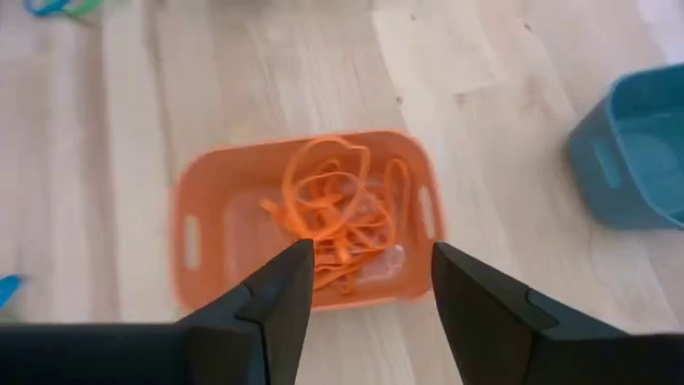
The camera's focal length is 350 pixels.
What's the depth to the surface at x=41, y=81? I need it in inches. 11.5 inches
Roughly how far is the surface at x=462, y=360 from the surface at x=205, y=20 in the actual scene? I need it in inches. 13.2 inches
Estimate the distance between the camera and the surface at x=205, y=20. I need it in inches. 12.1 inches
